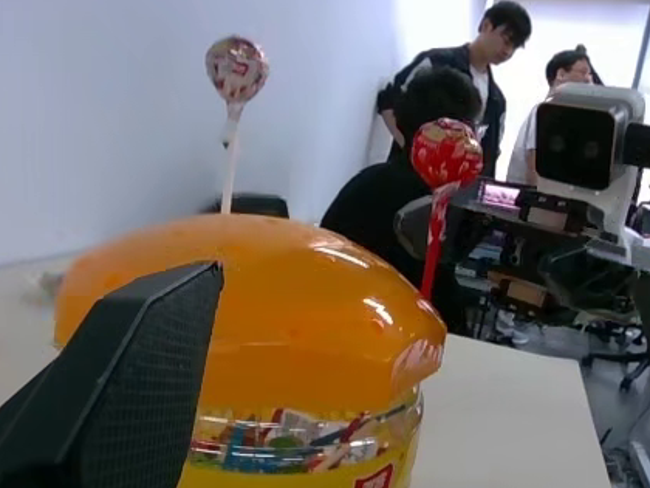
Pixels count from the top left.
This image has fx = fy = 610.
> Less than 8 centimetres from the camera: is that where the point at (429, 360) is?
Nope
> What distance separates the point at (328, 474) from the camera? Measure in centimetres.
Around 18.7 centimetres.
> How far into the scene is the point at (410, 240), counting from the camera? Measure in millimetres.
About 298 millimetres.
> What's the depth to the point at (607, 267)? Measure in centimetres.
Somewhere near 25.4 centimetres.
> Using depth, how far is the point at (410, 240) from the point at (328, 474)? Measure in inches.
roughly 5.4 inches
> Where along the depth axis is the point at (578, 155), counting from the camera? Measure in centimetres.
Around 26.8 centimetres.
